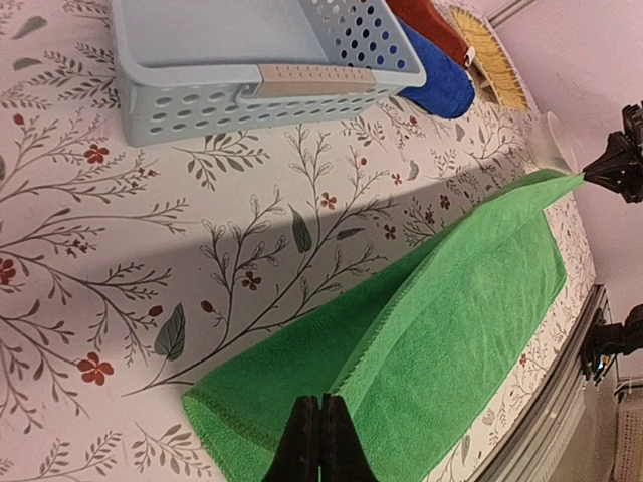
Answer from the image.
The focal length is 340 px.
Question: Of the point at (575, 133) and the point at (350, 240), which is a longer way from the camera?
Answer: the point at (575, 133)

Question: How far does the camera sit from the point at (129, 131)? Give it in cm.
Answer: approximately 17.3 centimeters

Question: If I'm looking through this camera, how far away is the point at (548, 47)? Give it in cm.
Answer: approximately 62.1 centimeters

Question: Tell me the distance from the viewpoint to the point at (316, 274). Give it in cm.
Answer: approximately 23.7 centimeters

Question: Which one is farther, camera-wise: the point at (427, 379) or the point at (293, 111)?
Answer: the point at (427, 379)

